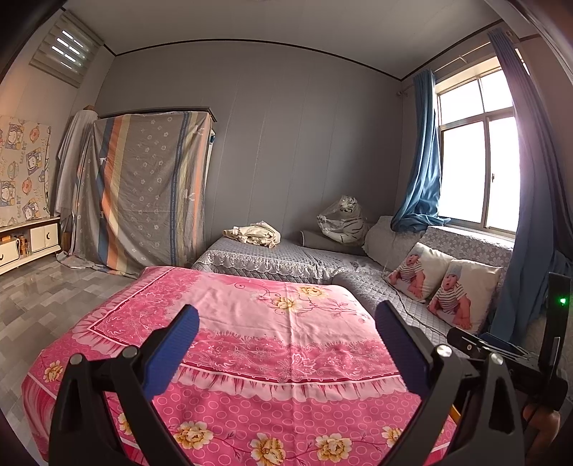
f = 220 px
[INFO] the surface at (423, 193) z distance from camera: 6 feet.
[INFO] straight-line distance the surface at (219, 226) to the surface at (308, 75): 7 feet.
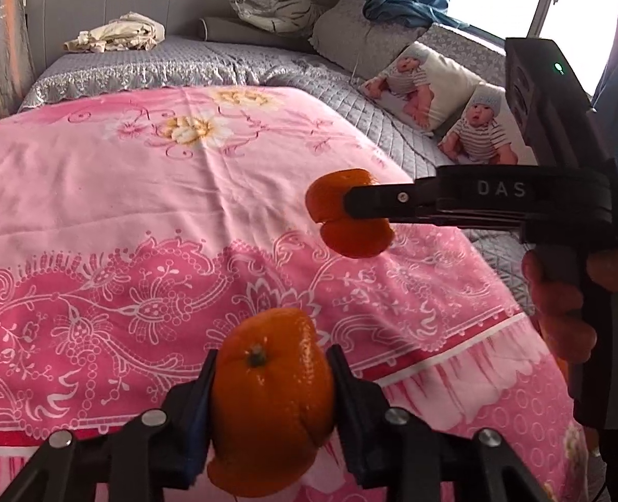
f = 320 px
[INFO] the surface at (176, 40) z distance from camera: 5 feet.
[INFO] straight-line distance the surface at (368, 57) to the surface at (298, 434): 6 feet.
